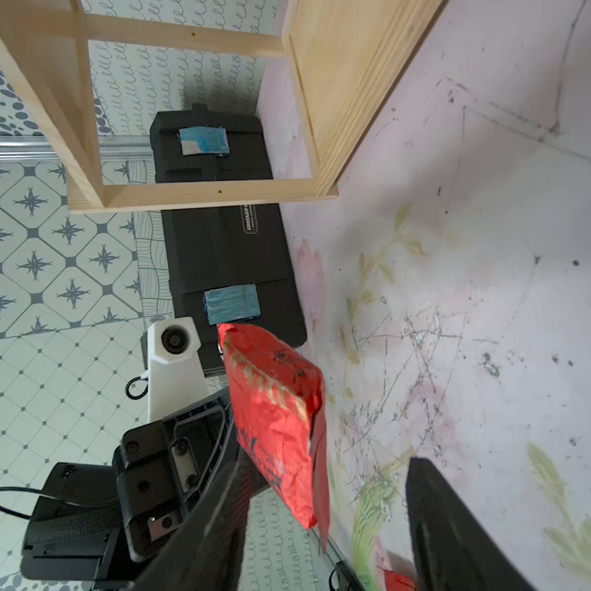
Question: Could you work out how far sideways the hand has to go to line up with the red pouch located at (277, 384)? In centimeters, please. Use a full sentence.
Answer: Centering the tool tip on the red pouch located at (277, 384) calls for a sideways translation of 1.8 centimeters left.

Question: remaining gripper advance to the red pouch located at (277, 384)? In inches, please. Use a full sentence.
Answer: The forward distance from the fingertips along the gripper's axis to the red pouch located at (277, 384) is 1.3 inches.

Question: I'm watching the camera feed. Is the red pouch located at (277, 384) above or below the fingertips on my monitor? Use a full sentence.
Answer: In the picture, the red pouch located at (277, 384) is above the fingertips.

